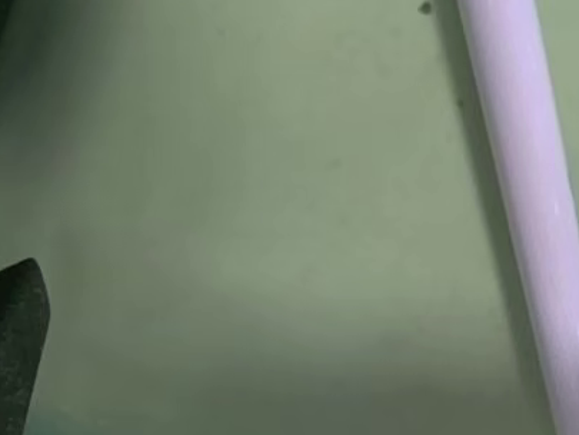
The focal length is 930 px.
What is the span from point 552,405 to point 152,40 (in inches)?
3.02

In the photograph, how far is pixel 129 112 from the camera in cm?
12.9

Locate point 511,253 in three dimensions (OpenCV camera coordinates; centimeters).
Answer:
(3.1, 0.5, 13.0)

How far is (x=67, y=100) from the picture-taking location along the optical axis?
129mm

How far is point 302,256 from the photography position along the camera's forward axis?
0.438ft

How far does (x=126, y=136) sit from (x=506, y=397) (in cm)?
6.8

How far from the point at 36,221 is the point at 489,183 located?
2.56 inches

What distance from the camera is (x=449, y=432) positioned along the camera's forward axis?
0.141 m

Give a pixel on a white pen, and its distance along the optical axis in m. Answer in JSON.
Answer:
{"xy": [523, 168], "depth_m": 0.120}

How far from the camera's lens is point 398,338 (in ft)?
0.447

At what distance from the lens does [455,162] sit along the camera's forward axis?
0.126 m

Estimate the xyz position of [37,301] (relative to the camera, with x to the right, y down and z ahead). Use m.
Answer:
(-0.032, 0.011, 0.119)

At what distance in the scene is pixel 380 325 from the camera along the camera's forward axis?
0.445 feet

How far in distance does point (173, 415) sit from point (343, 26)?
0.066 meters

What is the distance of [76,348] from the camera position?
143 millimetres
